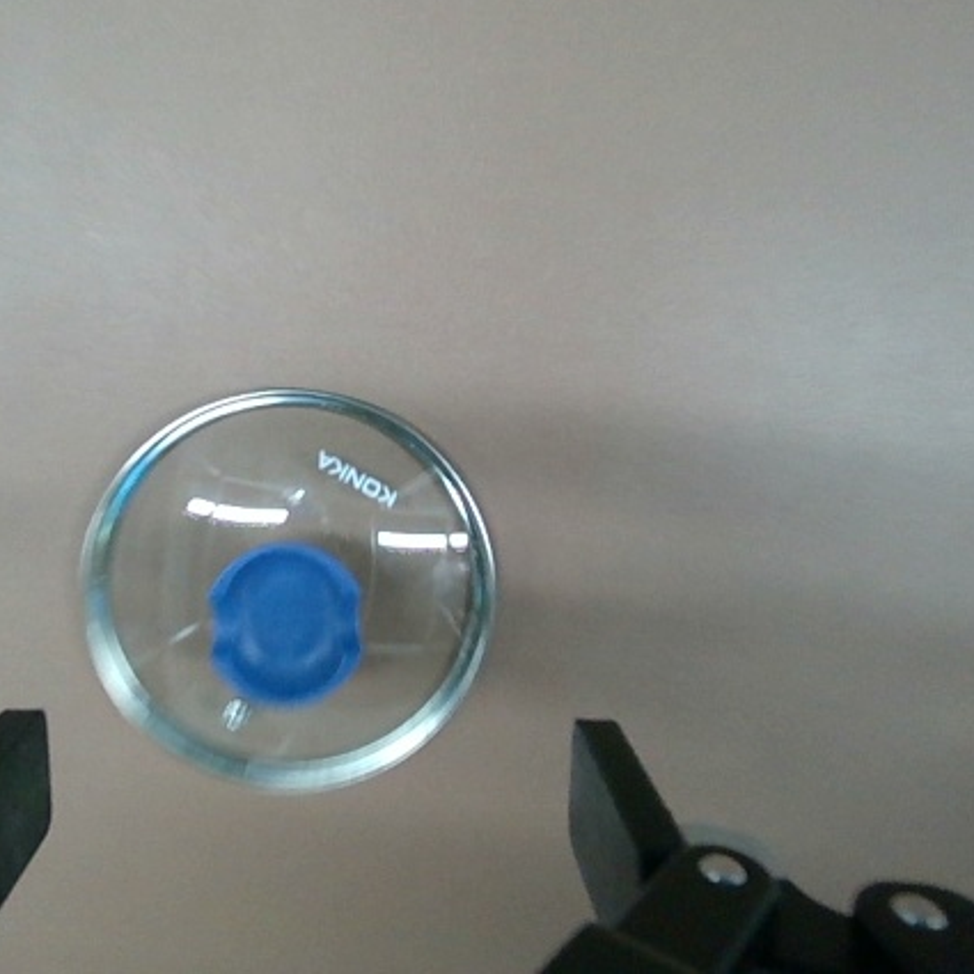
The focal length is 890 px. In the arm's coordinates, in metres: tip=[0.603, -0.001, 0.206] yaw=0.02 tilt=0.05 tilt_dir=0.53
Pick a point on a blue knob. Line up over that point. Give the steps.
Blue knob: at (285, 601)
Going straight down, the gripper lands at: (322, 575)
Offset right in the picture: about -0.013 m
Offset up in the picture: about -0.010 m
Picture right, in the arm's axes = (cos(yaw), sin(yaw)) = (cos(0.02), sin(0.02)) = (1.000, 0.020)
Picture up, in the arm's axes = (-sin(yaw), cos(yaw)) = (-0.020, 1.000)
Move = offset right * picture right + offset up * picture up = -0.013 * (1.000, 0.020) + (-0.010) * (-0.020, 1.000) = (-0.013, -0.010) m
New position = tip + move = (0.603, -0.001) + (-0.013, -0.010) = (0.590, -0.011) m
Distance to move = sqrt((-0.013)^2 + (-0.010)^2) = 0.016 m
Lined up before the move (within 0.02 m)? 0.016 < 0.02, so yes
